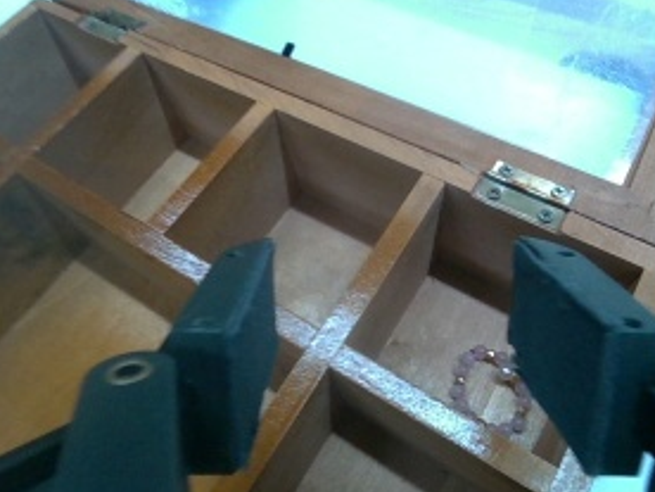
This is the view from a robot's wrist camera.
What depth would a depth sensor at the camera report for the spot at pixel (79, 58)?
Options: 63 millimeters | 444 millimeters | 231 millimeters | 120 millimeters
231 millimeters

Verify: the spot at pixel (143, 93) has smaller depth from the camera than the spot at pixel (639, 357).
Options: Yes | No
No

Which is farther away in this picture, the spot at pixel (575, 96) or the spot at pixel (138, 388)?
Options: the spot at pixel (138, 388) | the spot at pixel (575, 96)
the spot at pixel (575, 96)

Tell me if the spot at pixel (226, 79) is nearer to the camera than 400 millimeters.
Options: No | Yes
Yes

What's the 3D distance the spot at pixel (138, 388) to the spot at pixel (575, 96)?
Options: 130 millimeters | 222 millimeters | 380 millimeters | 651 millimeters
222 millimeters

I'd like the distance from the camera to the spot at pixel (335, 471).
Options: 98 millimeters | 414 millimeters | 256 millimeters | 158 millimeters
158 millimeters

